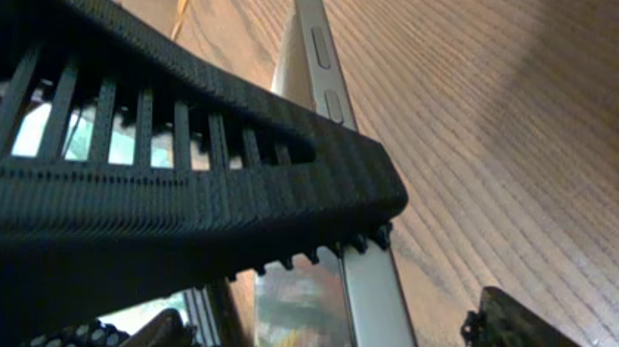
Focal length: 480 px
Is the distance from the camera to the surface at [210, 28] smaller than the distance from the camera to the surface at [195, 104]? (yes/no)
no

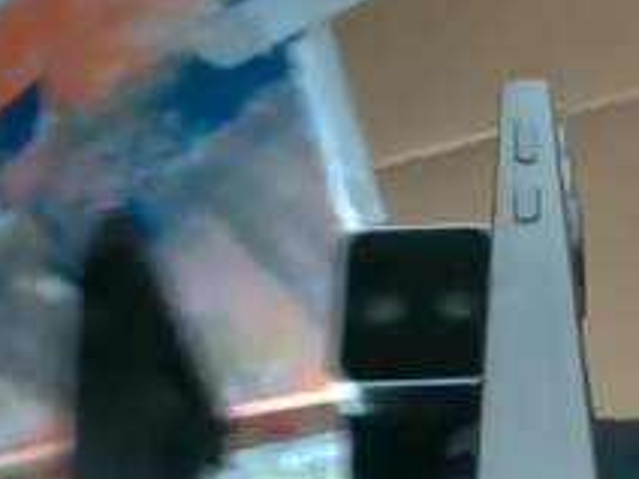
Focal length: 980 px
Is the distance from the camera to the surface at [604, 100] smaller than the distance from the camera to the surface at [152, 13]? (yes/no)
yes

